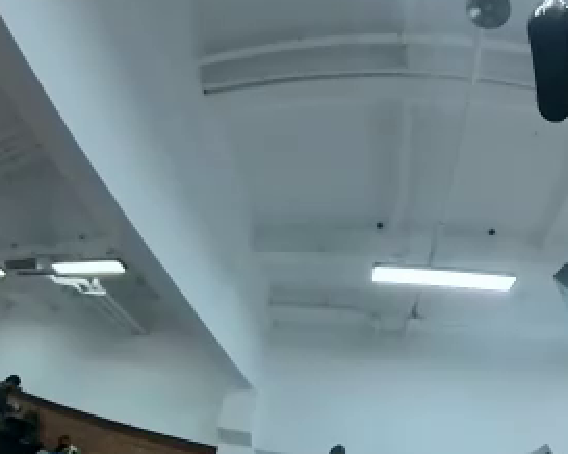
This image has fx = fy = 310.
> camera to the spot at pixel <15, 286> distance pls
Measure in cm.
437
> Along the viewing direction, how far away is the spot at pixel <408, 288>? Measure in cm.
323
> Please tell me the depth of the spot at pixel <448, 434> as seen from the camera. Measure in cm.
263
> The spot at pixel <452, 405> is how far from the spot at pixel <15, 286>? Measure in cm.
675
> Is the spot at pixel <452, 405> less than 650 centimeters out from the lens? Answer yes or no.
yes
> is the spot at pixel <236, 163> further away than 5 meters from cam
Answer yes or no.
no
